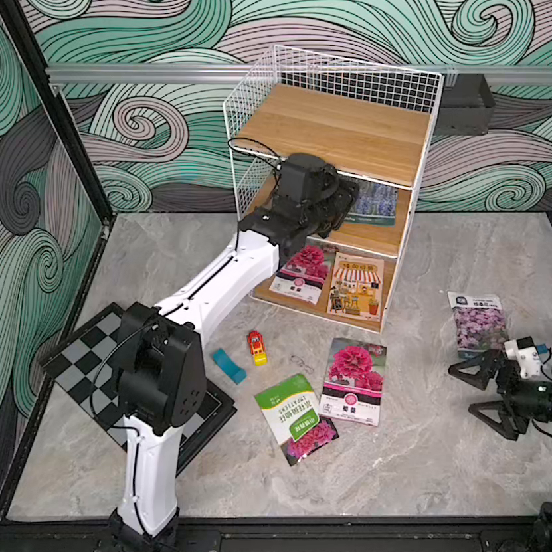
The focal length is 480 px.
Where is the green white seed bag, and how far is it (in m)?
(291, 408), 0.905 m
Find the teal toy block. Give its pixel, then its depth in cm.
(218, 355), 96.8 cm
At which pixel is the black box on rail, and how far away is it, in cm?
(468, 105), 97.3 cm
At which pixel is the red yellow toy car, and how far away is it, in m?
(256, 340), 0.977 m
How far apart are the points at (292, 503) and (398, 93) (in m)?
0.71
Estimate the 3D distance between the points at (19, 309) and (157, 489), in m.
0.52
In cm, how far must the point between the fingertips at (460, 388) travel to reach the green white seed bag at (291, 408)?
31.1
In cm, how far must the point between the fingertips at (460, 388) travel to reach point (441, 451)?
14.0
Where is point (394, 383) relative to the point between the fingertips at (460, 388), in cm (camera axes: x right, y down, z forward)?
-8.8, 2.8, 13.7
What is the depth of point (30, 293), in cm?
95.6
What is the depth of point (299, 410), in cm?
90.0
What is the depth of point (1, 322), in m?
0.87
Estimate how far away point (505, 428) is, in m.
0.74
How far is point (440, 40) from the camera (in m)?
0.94
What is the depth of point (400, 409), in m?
0.91
